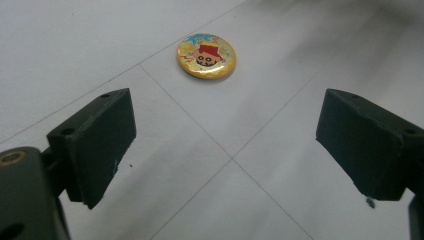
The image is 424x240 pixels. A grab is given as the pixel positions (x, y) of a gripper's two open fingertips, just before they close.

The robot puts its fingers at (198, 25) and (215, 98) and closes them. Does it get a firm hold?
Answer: Yes

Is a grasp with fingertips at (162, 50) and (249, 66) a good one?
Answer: Yes

